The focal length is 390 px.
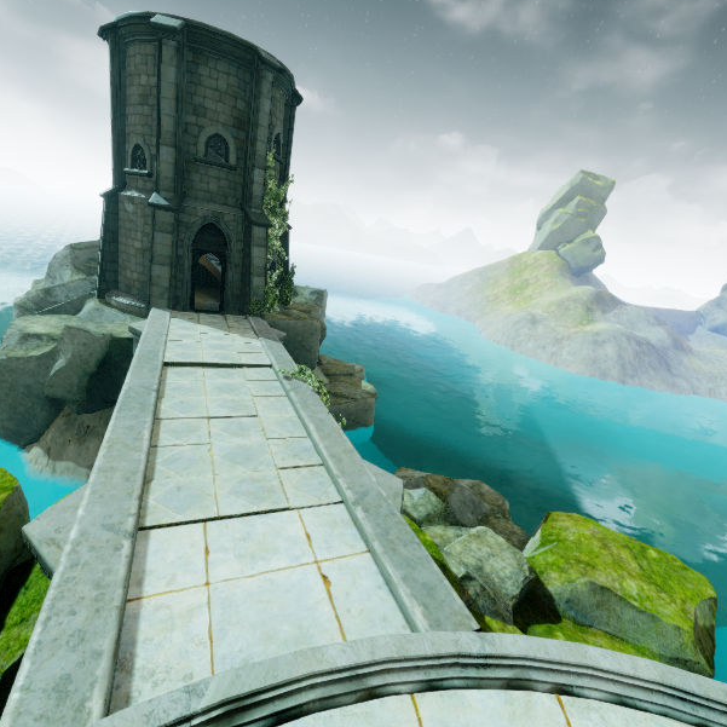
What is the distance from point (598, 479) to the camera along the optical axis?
29.9 meters

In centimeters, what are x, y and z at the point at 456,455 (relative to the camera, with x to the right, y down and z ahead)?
(826, 813, 3437)

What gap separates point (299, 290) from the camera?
26108 millimetres

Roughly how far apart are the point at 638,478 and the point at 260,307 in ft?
103

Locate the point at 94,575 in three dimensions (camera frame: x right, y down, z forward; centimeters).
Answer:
(-281, 221, 409)

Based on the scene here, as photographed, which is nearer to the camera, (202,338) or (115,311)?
(202,338)

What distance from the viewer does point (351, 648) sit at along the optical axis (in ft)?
12.3

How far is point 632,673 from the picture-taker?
13.1 ft

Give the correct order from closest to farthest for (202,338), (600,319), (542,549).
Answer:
(542,549) → (202,338) → (600,319)

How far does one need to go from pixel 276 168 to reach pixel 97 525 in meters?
16.2

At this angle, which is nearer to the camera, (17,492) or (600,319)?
(17,492)

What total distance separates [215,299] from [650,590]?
18945 mm

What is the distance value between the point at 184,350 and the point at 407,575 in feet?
30.2

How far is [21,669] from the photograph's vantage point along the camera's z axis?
3212 millimetres

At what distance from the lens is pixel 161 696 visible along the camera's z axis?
315 centimetres

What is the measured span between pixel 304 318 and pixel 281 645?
13565mm

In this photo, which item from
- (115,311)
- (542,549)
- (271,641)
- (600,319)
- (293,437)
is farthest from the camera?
(600,319)

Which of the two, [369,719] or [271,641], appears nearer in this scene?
[369,719]

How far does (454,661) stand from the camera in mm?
3869

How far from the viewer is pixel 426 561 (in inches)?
197

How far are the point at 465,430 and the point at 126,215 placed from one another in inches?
1185

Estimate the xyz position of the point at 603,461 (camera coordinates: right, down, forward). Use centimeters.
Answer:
(1967, 803, 3178)

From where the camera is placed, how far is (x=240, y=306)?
16.7 m
